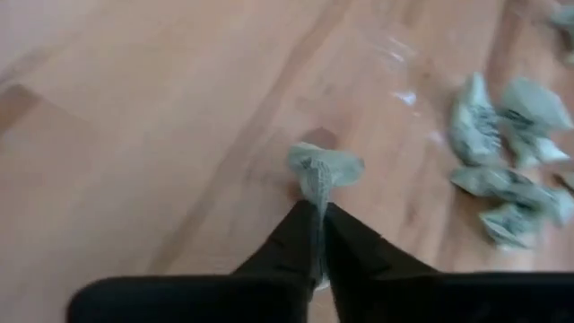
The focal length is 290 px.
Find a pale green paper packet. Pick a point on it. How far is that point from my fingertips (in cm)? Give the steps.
Where the fingertips would meet: at (319, 212), depth ~ 10.9 cm
Pale green paper packet: at (475, 135), depth ~ 14.0 cm
Forward = object depth - fingertip depth = 14.0 - 10.9 = 3.1 cm
Right of the fingertips ~ 7.9 cm
Down from the fingertips ~ -3.1 cm
Straight-line distance = sqrt(forward**2 + right**2 + down**2) = sqrt(3.1**2 + 7.9**2 + (-3.1)**2) = 9.0 cm
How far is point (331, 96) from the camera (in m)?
0.139
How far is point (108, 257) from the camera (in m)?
0.092
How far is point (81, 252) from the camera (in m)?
0.091
